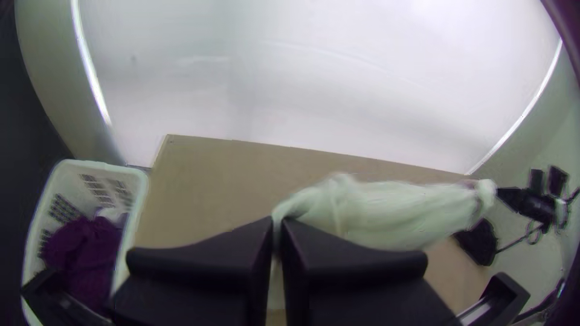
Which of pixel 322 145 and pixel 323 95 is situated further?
pixel 322 145

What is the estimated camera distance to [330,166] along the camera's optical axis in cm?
54.8

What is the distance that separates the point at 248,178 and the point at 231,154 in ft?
0.275

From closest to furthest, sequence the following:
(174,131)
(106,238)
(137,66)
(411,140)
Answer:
(106,238) → (137,66) → (411,140) → (174,131)

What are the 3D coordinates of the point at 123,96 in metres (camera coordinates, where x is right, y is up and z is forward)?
(-0.562, 0.262, 0.589)

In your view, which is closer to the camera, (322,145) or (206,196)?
(206,196)

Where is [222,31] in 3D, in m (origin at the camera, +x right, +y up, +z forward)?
(-0.128, 0.330, 0.416)

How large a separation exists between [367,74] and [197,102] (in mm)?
503

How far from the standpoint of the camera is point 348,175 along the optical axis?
541 mm

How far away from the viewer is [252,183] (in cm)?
48.3

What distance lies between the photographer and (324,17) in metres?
0.372

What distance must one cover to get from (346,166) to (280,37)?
1.254 ft

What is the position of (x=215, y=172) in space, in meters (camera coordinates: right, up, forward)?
(-0.142, -0.013, 0.485)

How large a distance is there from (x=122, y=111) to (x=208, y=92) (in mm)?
424

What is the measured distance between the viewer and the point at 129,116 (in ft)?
2.189

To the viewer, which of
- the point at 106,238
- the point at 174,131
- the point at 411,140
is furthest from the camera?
the point at 174,131

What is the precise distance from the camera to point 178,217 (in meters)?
0.404

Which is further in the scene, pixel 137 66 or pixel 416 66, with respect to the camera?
pixel 137 66

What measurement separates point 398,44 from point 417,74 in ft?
0.364

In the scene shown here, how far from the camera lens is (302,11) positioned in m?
0.367

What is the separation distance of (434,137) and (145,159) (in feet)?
4.051

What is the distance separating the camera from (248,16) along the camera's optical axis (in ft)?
1.267

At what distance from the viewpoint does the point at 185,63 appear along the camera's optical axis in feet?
1.605
